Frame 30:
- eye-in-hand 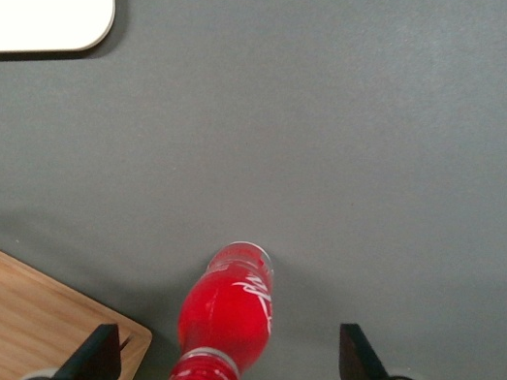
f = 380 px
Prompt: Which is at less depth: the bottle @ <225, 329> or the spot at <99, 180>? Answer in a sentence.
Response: Looking at the bottle @ <225, 329> and the spot at <99, 180>, the camera sits closer to the bottle @ <225, 329>.

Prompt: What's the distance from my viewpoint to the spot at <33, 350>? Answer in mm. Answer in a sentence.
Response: Judging by eye, the spot at <33, 350> is 212mm from the camera.

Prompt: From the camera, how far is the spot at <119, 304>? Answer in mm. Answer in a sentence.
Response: The spot at <119, 304> has a depth from the camera of 318mm.

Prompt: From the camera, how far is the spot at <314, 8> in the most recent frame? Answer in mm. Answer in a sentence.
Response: Looking through the camera, the spot at <314, 8> in the most recent frame is about 302mm away.

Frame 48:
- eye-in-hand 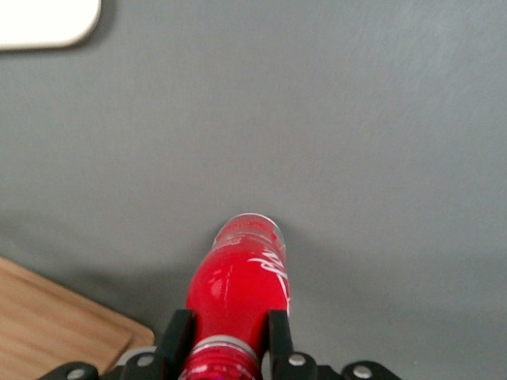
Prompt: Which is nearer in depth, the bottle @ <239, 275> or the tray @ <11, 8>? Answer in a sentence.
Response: Comparing how far the bottle @ <239, 275> and the tray @ <11, 8> are from the camera, the nearer is the bottle.

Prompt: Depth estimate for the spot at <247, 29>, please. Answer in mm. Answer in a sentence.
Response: The range from the camera to the spot at <247, 29> is 289mm.

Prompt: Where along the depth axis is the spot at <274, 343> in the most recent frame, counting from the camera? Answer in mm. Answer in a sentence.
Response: Seen from the camera, the spot at <274, 343> in the most recent frame lies at a depth of 118mm.

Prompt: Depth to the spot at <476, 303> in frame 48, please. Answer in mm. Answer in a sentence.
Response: The spot at <476, 303> in frame 48 appears at a camera distance of 306mm.

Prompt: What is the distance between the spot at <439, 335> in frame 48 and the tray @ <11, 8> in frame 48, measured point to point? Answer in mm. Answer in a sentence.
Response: The distance from the spot at <439, 335> in frame 48 to the tray @ <11, 8> in frame 48 is 432mm.

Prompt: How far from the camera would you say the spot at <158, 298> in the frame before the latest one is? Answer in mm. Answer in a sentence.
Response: From where the picture was taken, the spot at <158, 298> in the frame before the latest one is about 317mm away.

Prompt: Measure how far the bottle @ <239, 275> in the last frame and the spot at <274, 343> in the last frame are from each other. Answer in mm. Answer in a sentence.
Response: The Euclidean distance from the bottle @ <239, 275> in the last frame to the spot at <274, 343> in the last frame measures 53mm.

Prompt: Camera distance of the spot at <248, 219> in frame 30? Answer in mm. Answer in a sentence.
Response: The image puts the spot at <248, 219> in frame 30 at a depth of 312mm.

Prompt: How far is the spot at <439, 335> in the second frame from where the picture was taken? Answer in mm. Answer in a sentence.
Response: The spot at <439, 335> in the second frame appears at a camera distance of 310mm.

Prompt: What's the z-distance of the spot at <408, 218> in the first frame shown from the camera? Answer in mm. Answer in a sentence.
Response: The spot at <408, 218> in the first frame shown appears at a camera distance of 309mm.

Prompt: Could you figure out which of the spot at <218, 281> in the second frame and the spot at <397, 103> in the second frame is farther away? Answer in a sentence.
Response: For the spot at <218, 281> in the second frame versus the spot at <397, 103> in the second frame, the deeper object is the spot at <397, 103> in the second frame.

